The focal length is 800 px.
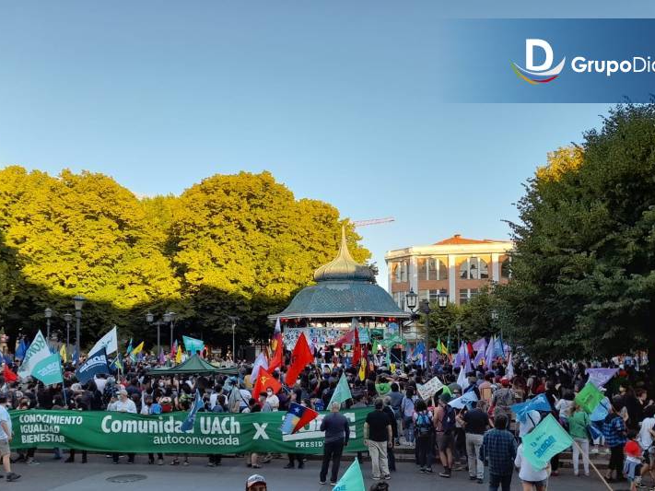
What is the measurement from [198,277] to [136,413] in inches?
1613

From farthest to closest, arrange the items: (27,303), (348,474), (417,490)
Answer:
(27,303), (417,490), (348,474)

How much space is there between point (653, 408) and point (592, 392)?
1135 millimetres

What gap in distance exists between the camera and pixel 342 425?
1572 centimetres

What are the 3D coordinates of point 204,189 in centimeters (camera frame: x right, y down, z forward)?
(-946, -434, 6144)

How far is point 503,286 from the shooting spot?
28.4 metres

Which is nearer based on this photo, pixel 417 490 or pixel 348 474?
pixel 348 474

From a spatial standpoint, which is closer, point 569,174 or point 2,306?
point 569,174

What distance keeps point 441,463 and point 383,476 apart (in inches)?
101

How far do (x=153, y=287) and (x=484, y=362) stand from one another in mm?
31986

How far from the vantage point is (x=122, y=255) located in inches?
2233

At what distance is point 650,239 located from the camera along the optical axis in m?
21.5

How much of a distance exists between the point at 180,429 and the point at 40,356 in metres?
4.18

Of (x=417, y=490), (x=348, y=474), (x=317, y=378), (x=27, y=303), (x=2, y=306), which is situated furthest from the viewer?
(x=27, y=303)

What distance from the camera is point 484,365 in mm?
31853

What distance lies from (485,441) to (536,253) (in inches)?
603

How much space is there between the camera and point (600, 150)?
2506cm

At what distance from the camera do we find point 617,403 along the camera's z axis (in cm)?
1834

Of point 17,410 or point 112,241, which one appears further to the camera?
point 112,241

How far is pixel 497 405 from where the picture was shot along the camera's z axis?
1729cm

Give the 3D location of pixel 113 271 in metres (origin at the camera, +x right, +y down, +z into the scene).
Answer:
(-15.05, 1.82, 56.00)

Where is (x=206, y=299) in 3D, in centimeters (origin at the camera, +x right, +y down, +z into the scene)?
(-885, 399, 5838)

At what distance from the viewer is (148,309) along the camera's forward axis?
57.0 meters
